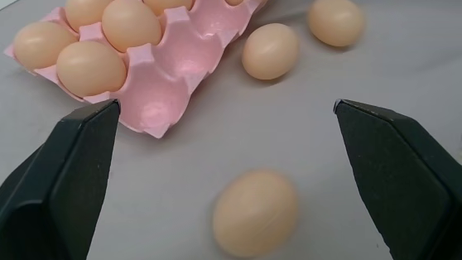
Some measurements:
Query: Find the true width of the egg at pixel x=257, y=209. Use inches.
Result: Around 1.6 inches across.
